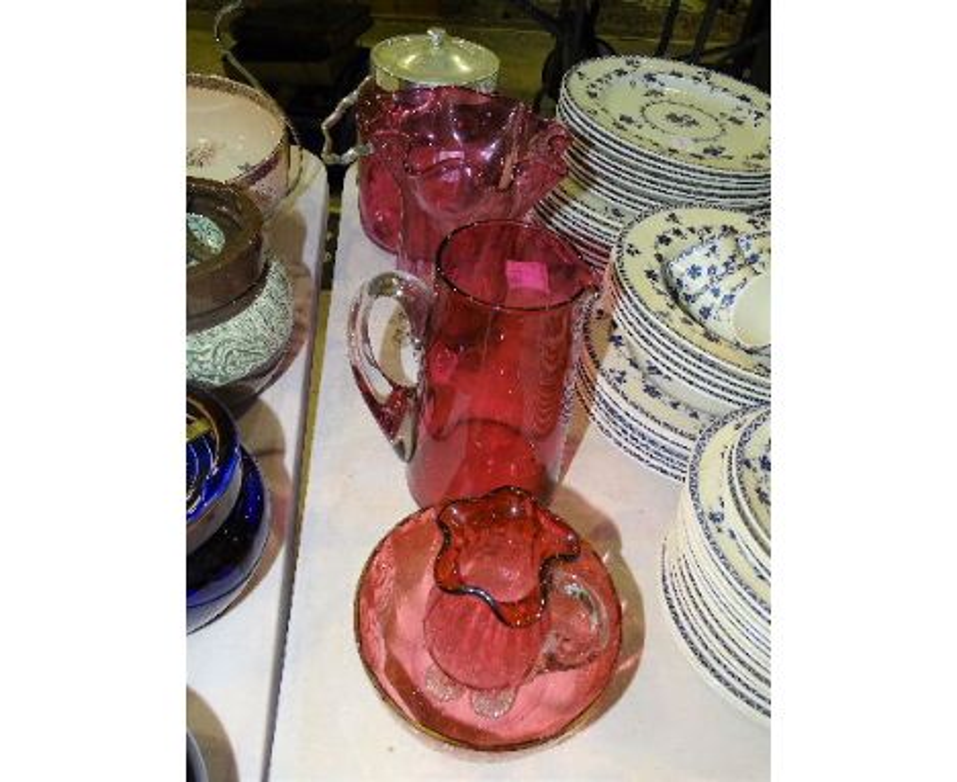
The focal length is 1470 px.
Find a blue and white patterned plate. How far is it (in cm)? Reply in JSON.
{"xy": [649, 160], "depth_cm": 136.1}
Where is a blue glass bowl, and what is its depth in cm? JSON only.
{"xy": [228, 551], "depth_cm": 100.8}
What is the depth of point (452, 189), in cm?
126.8
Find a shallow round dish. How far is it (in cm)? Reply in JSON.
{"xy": [414, 664], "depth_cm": 101.4}
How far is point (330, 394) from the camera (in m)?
1.27
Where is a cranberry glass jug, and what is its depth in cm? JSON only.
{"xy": [481, 361], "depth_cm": 109.4}
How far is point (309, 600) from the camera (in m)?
1.09
